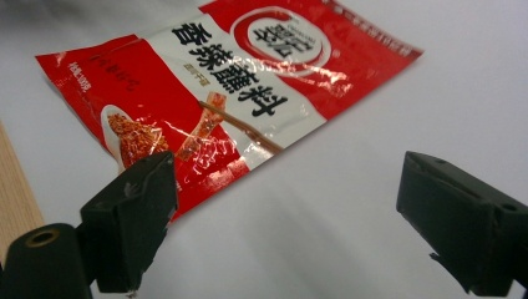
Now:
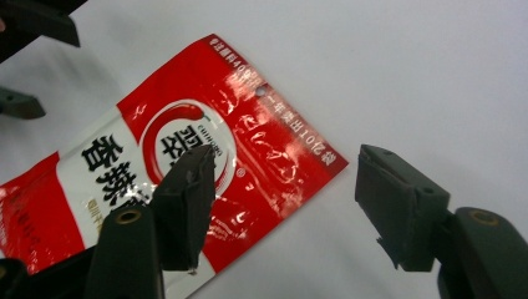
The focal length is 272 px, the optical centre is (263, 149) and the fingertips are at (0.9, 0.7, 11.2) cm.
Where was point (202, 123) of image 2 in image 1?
[291, 23]
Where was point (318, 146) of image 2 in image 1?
[394, 46]
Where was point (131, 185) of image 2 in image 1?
[228, 57]
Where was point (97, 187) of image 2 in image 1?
[191, 56]
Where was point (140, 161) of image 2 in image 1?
[233, 43]
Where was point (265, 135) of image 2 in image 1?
[350, 34]
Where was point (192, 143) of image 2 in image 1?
[285, 34]
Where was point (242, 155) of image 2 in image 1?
[334, 43]
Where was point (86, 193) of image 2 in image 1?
[181, 59]
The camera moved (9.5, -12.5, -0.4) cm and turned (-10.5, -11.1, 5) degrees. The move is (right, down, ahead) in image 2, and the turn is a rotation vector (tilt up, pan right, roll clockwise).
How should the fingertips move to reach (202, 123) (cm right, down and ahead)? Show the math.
In image 1: (291, 23)
Lens distortion: small
Corrected for the turn = (291, 23) rotated by (10.5, 11.1, -5) degrees = (337, -56)
Disparity in y = -56 - 123 = -179 px
Pixels from centre = -56 - 149 = -205 px
Depth = (focal length × move down - pixels from centre × move ahead) / disparity = (272 × (-12.5) - (-205) × (-0.4)) / (-179) = (-3400 - 82) / (-179) = -3482 / (-179) = 19.5 cm
Right of the camera = (x - centre x) × depth / focal length = (202 - 263) × 19.5 / 272 = -4.4 cm
Down from the camera = (y - centre y) × depth / focal length = (123 - 149) × 19.5 / 272 = -1.9 cm
Offset = (right, down, depth) - fingertips = (-4.4, -1.9, 19.5) - (0.9, 0.7, 11.2) = (-5.3, -2.6, 8.3) cm
Between the fingers? no
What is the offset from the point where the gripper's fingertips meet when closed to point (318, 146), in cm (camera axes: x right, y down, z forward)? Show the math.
In image 1: (394, 46)
Lens distortion: small
Corrected for the turn = (394, 46) rotated by (10.5, 11.1, -5) degrees = (471, -52)
Disparity in y = -52 - 146 = -198 px
Pixels from centre = -52 - 149 = -201 px
Depth = (focal length × move down - pixels from centre × move ahead) / disparity = (272 × (-12.5) - (-201) × (-0.4)) / (-198) = (-3400 - 80.4) / (-198) = -3480.4 / (-198) = 17.6 cm
Right of the camera = (x - centre x) × depth / focal length = (318 - 263) × 17.6 / 272 = 3.6 cm
Down from the camera = (y - centre y) × depth / focal length = (146 - 149) × 17.6 / 272 = -0.2 cm
Offset = (right, down, depth) - fingertips = (3.6, -0.2, 17.6) - (0.9, 0.7, 11.2) = (2.7, -0.9, 6.4) cm
Between the fingers? no
